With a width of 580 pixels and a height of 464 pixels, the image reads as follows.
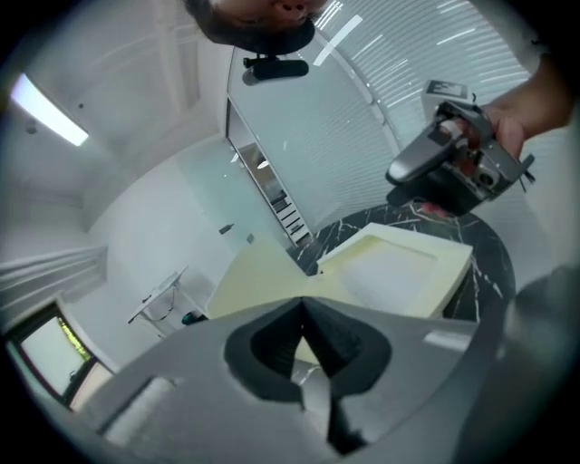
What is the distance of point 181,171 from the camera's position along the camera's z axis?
154.6 cm

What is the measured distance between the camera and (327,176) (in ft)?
2.856

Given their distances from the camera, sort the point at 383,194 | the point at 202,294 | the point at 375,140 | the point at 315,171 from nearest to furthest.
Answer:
the point at 375,140 < the point at 383,194 < the point at 315,171 < the point at 202,294

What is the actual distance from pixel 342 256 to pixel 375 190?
0.488 m

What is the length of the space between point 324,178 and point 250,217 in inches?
57.27

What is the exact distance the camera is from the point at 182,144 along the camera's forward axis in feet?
5.248

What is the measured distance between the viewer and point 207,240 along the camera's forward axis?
180.3cm

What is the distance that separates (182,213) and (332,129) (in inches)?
82.73

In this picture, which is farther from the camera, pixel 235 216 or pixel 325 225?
pixel 235 216

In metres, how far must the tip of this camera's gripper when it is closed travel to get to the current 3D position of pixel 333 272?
0.317

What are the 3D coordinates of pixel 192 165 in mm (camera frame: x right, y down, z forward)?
(-1507, -947, 1612)

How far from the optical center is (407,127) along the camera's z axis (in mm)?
368

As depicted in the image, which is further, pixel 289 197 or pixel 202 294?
pixel 202 294

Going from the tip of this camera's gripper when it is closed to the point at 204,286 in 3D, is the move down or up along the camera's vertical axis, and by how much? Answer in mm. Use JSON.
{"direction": "down", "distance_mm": 835}

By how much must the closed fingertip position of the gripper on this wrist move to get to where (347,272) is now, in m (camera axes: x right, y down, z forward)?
(0.137, 0.065, 0.253)

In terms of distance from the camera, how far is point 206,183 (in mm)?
1715

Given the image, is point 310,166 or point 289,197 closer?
point 310,166

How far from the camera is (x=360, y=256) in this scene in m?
0.381

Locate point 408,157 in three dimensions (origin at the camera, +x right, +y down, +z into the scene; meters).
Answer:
(0.102, -0.066, 0.095)

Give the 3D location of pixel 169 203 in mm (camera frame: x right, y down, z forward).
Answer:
(-1813, -386, 1546)

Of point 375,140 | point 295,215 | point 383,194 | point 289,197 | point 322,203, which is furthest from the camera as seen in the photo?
point 295,215

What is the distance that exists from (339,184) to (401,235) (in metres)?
0.621

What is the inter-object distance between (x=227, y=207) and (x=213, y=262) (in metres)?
0.859

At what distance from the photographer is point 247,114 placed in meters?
1.052

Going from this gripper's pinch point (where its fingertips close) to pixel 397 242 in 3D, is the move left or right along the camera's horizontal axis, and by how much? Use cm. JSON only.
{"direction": "right", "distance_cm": 24.5}

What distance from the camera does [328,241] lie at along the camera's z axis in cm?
61.8

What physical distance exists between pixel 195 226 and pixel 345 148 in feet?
6.758
